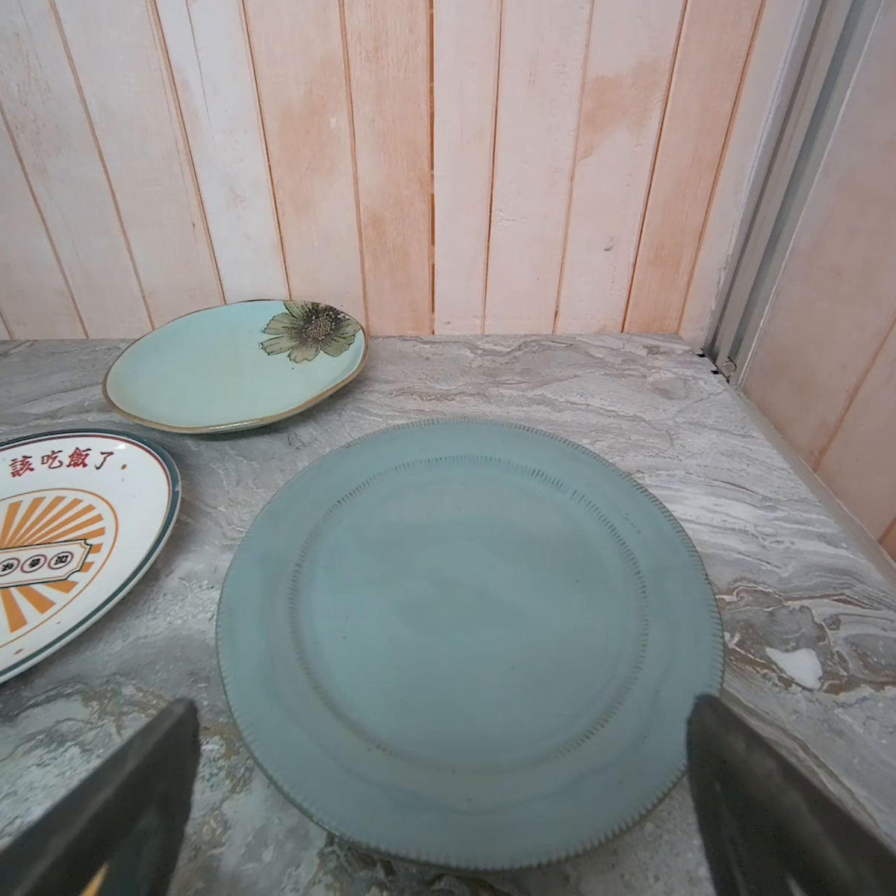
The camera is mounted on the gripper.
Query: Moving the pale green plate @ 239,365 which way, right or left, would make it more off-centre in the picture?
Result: Left
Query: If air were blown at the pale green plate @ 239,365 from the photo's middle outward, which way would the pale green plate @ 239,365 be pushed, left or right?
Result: Left
